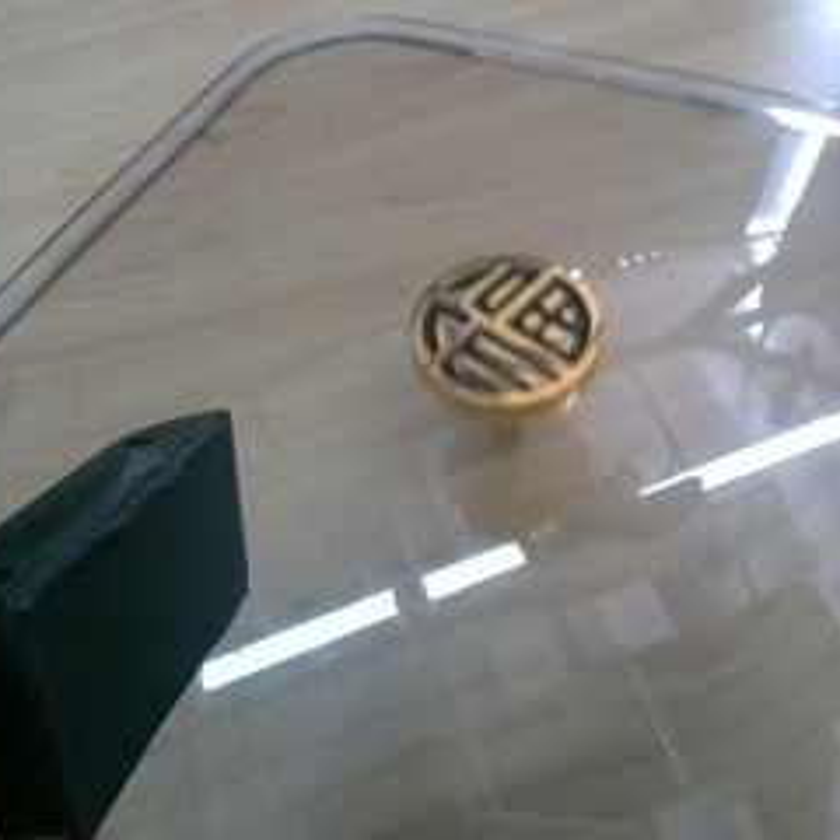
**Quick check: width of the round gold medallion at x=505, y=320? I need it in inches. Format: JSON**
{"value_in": 1.2}

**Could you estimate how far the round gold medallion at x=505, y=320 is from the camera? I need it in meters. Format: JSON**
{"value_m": 0.130}

